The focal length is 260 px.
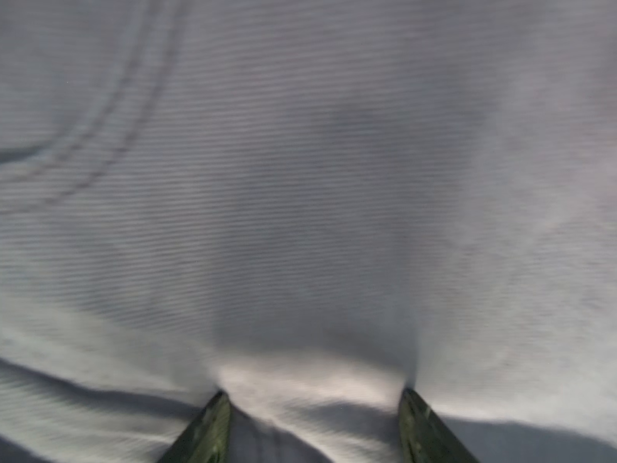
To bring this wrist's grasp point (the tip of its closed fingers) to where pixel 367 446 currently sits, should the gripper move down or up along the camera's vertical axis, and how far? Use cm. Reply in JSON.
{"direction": "down", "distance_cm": 2.4}

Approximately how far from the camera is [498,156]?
6.5 cm

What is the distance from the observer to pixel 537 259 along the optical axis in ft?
0.24

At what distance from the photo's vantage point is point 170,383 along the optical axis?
9.4 centimetres

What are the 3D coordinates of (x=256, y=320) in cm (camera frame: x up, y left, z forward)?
(-2.8, 1.7, 8.6)

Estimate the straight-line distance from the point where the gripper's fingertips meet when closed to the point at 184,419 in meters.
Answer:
0.05

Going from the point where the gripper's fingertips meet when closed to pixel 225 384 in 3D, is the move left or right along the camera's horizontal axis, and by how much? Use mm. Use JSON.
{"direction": "left", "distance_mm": 32}

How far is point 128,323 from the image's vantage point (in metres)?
0.09

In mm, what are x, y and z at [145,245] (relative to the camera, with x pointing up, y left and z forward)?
(-4, 49, 79)

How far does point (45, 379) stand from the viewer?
94mm

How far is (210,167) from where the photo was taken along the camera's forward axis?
0.07 metres

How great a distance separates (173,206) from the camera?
75mm

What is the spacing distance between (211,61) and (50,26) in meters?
0.04

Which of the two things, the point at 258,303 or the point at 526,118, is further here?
the point at 258,303

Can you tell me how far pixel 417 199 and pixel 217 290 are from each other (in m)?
0.07

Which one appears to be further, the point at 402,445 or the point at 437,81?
the point at 402,445

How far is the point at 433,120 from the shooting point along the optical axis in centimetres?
6.5

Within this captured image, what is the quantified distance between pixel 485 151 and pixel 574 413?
10.2 centimetres

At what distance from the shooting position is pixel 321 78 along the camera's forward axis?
6.3 cm

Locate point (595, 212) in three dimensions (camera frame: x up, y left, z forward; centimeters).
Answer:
(0.5, -7.6, 6.7)

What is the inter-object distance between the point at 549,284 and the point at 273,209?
8.5 centimetres

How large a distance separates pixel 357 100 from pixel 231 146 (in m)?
0.03

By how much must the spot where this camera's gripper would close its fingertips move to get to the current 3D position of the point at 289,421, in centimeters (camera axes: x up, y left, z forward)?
(-1.2, 0.9, 0.6)
